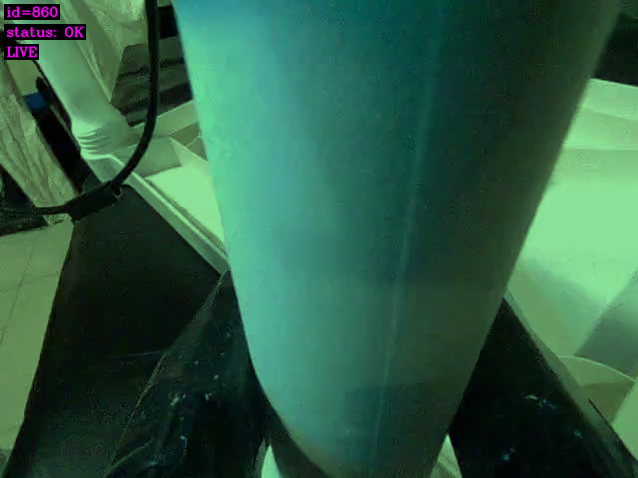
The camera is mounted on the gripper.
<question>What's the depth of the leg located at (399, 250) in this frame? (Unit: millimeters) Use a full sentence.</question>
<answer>The estimated depth of the leg located at (399, 250) from the camera is 47mm.</answer>
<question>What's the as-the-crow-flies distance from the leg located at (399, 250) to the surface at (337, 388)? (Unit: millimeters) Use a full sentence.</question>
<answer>The leg located at (399, 250) and the surface at (337, 388) sit about 28mm from each other.</answer>
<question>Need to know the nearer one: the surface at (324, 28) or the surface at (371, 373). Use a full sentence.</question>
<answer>Looking at the surface at (324, 28) and the surface at (371, 373), what sits nearer the lens is the surface at (324, 28).</answer>
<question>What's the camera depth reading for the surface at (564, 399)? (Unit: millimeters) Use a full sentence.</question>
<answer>The estimated depth of the surface at (564, 399) from the camera is 61mm.</answer>
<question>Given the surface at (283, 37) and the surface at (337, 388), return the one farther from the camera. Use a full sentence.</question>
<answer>Measured from the camera, the farther of the surface at (283, 37) and the surface at (337, 388) is the surface at (337, 388).</answer>
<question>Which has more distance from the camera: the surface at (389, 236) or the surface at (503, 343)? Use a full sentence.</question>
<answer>Ranking the surface at (503, 343) and the surface at (389, 236) by depth, the farther comes out as the surface at (503, 343).</answer>
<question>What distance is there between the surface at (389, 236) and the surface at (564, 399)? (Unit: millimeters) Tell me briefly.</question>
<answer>Straight-line distance, the surface at (389, 236) to the surface at (564, 399): 42mm.</answer>
